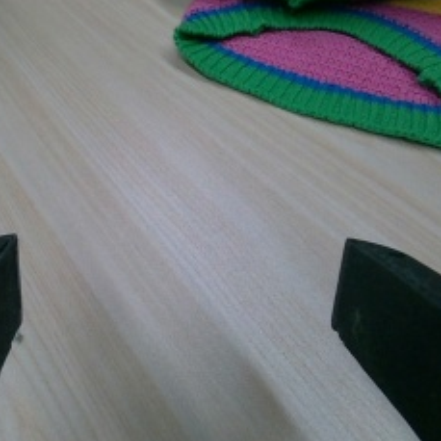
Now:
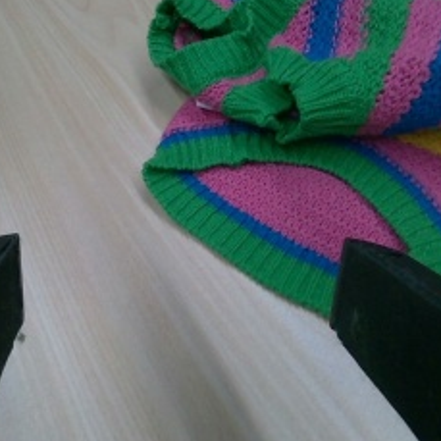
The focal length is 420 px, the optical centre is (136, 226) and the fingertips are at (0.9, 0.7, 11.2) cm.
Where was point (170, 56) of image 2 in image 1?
out of view
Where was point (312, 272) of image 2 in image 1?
[342, 98]
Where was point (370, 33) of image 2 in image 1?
out of view
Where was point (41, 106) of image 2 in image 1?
[59, 10]
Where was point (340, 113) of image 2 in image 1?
out of view
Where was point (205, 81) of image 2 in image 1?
out of view
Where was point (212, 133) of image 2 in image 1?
[229, 10]
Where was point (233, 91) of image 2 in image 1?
out of view
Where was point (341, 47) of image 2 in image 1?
out of view
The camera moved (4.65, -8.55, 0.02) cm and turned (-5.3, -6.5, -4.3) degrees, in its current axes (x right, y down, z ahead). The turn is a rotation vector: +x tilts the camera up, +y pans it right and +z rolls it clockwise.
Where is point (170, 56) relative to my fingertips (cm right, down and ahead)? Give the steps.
Same point in image 1: out of view, so can't triangulate
Estimated depth ≈ 19.9 cm
Right of the camera = (x − centre x) × depth ÷ focal length = (170 − 136) × 19.9 ÷ 420 = 1.6 cm
Down from the camera = (y − centre y) × depth ÷ focal length = (56 − 226) × 19.9 ÷ 420 = -8.1 cm
Offset = (right, down, depth) − fingertips = (1.6, -8.1, 19.9) − (0.9, 0.7, 11.2) = (0.7, -8.8, 8.7) cm
Between the fingers? no
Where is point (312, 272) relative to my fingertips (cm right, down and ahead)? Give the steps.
Same point in image 1: (342, 98)
Lens distortion: small
Corrected for the turn = (342, 98) rotated by (5.3, 6.5, 4.3) degrees = (425, 63)
Shift in y = 63 − 272 = -209 px
Pixels from centre = 63 − 226 = -163 px
Depth = (focal length × move down − pixels from centre × move ahead) ÷ shift = (420 × (-8.55) − (-163) × 0.02) ÷ (-209) = (-3591 − (-3.26)) ÷ (-209) = -3587.74 ÷ (-209) = 17.2 cm
Right of the camera = (x − centre x) × depth ÷ focal length = (312 − 136) × 17.2 ÷ 420 = 7.2 cm
Down from the camera = (y − centre y) × depth ÷ focal length = (272 − 226) × 17.2 ÷ 420 = 1.9 cm
Offset = (right, down, depth) − fingertips = (7.2, 1.9, 17.2) − (0.9, 0.7, 11.2) = (6.3, 1.2, 6.0) cm
Between the fingers? no
